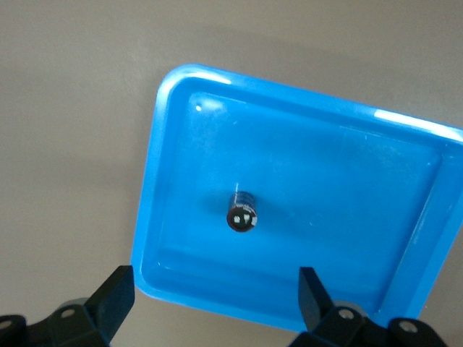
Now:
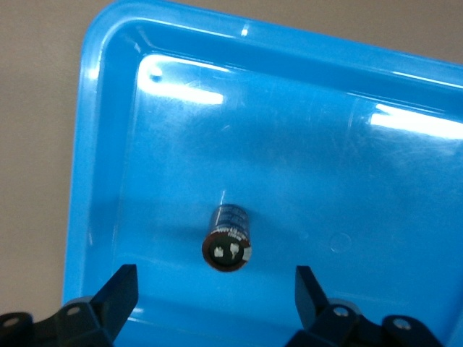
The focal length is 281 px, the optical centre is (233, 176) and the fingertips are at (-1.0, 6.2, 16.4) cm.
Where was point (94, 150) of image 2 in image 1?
[160, 152]
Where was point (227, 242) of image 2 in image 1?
[242, 213]
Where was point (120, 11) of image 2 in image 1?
[183, 72]
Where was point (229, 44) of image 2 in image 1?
[246, 91]
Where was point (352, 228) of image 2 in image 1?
[325, 210]
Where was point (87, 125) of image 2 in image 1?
[156, 137]
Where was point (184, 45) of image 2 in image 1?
[218, 90]
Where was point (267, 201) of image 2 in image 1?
[268, 190]
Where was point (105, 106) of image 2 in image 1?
[168, 126]
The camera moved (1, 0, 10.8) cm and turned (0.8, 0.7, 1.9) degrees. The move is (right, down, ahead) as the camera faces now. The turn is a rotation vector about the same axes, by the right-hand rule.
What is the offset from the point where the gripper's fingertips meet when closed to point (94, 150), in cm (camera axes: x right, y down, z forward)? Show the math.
Match in image 1: (160, 152)
Lens distortion: small
Corrected for the turn = (160, 152) rotated by (-0.8, -0.7, -1.9) degrees = (156, 158)
Shift in x = 156 - 94 = 62 px
Pixels from centre = 156 - 233 = -77 px
Depth = (focal length × move right - pixels from centre × move ahead) / shift = (281 × 1 - (-77) × 10.8) / 62 = (281 - (-831.6)) / 62 = 1112.6 / 62 = 17.9 cm
Right of the camera = (x - centre x) × depth / focal length = (94 - 233) × 17.9 / 281 = -8.9 cm
Down from the camera = (y - centre y) × depth / focal length = (150 - 176) × 17.9 / 281 = -1.7 cm
From the fingertips = (right, down, depth) - fingertips = (-8.9, -1.7, 17.9) - (-1.0, 6.2, 16.4) = (-7.9, -7.9, 1.5) cm
Would the fingertips close on that exact spot? no
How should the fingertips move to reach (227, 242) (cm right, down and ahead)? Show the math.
Match in image 1: (242, 213)
Lens distortion: small
Corrected for the turn = (242, 213) rotated by (-0.8, -0.7, -1.9) degrees = (240, 217)
Shift in y = 217 - 242 = -25 px
Pixels from centre = 217 - 176 = 41 px
Depth = (focal length × move down - pixels from centre × move ahead) / shift = (281 × 0 - 41 × 10.8) / (-25) = (0 - 442.8) / (-25) = -442.8 / (-25) = 17.7 cm
Right of the camera = (x - centre x) × depth / focal length = (227 - 233) × 17.7 / 281 = -0.4 cm
Down from the camera = (y - centre y) × depth / focal length = (242 - 176) × 17.7 / 281 = 4.2 cm
From the fingertips = (right, down, depth) - fingertips = (-0.4, 4.2, 17.7) - (-1.0, 6.2, 16.4) = (0.6, -2.0, 1.3) cm
Would the fingertips close on that exact spot? no
